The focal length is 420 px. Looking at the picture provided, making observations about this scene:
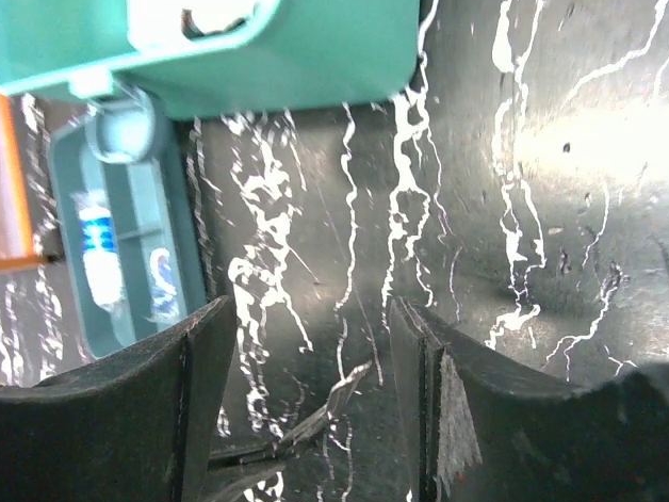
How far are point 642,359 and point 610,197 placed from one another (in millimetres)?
76

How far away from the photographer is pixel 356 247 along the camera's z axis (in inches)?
10.39

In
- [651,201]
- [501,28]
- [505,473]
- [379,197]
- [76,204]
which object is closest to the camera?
[505,473]

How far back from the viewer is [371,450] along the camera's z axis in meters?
0.28

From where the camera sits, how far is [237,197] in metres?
0.31

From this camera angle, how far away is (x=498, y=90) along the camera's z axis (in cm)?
21.2

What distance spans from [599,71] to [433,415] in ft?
0.59

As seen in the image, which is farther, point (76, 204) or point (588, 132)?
point (76, 204)

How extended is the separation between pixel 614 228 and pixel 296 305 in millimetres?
193

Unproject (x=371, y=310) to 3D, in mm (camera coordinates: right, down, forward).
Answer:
(23, 38, 263)

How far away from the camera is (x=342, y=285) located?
273mm

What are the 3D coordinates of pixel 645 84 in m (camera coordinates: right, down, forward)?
(0.135, -0.072, 0.180)

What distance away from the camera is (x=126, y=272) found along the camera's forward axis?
364mm

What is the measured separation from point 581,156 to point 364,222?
11.9cm

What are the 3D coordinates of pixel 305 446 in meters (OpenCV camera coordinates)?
(-0.021, 0.140, 0.299)

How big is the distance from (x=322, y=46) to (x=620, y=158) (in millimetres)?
141

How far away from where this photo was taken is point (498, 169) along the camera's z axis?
0.707 feet

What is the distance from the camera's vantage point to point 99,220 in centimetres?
36.7

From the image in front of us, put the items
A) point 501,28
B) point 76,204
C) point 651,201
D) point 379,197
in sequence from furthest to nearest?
point 76,204
point 379,197
point 501,28
point 651,201

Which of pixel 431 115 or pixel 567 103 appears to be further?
pixel 431 115

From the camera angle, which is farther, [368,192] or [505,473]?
[368,192]

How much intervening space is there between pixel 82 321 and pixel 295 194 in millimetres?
264

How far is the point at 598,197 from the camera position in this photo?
194 mm
